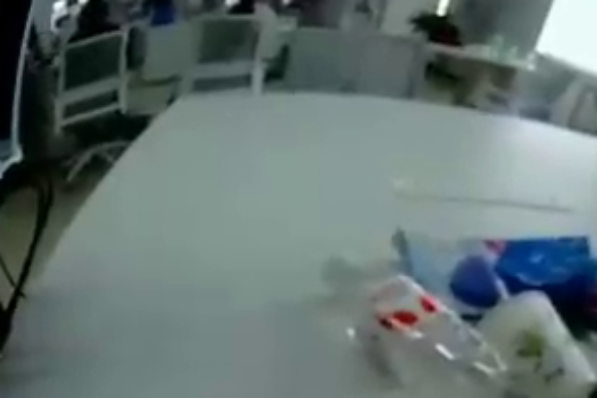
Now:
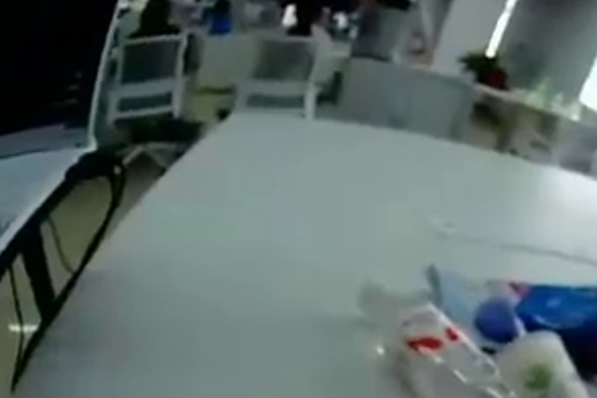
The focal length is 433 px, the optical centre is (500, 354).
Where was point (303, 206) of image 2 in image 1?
[256, 184]
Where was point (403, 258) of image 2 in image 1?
[367, 226]
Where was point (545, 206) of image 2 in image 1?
[511, 157]
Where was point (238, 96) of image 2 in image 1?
[184, 83]
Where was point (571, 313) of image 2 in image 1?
[555, 268]
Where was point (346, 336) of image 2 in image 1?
[312, 319]
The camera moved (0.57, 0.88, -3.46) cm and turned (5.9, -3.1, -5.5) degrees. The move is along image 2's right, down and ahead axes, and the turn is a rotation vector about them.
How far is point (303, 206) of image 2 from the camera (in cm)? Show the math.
Match in image 1: (256, 184)
Lens distortion: too large to triangulate
Depth by eye ~ 53.8 cm
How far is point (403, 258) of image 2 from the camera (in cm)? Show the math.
Match in image 1: (367, 226)
Lens distortion: too large to triangulate
Depth by eye ~ 51.1 cm
